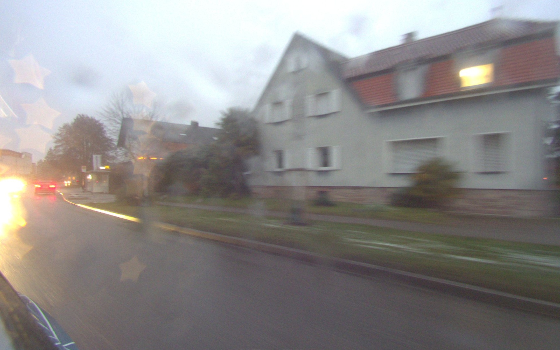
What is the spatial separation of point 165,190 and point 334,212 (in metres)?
21.6

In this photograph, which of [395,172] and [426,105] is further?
[395,172]

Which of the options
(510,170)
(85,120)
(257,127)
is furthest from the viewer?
(85,120)

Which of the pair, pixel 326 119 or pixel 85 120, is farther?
pixel 85 120

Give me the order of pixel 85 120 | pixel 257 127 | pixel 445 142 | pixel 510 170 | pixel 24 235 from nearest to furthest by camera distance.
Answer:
pixel 24 235, pixel 510 170, pixel 445 142, pixel 257 127, pixel 85 120

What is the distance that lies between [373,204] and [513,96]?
655cm

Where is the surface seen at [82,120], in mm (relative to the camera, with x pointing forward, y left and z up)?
(65447, 43373, 11795)

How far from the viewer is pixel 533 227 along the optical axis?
862 centimetres

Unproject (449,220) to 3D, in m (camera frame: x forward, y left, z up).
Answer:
(10.35, -6.20, -1.59)

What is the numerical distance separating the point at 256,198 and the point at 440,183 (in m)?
10.4

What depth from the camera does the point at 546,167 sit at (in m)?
9.89

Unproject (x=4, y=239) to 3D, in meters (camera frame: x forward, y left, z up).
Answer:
(7.73, 7.20, -1.69)

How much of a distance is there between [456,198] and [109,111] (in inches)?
1336

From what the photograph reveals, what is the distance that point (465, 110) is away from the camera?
449 inches

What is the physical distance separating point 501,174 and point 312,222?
7.41 metres

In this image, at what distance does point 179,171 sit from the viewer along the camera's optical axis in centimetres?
2317

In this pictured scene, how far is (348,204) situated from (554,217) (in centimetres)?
722

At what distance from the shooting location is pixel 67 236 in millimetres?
8213

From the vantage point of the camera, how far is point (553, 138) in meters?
9.81

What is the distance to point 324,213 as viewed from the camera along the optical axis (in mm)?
11850

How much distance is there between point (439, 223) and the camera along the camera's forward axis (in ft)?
31.0

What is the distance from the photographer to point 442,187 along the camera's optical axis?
11105 millimetres

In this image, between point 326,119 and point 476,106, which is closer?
point 476,106
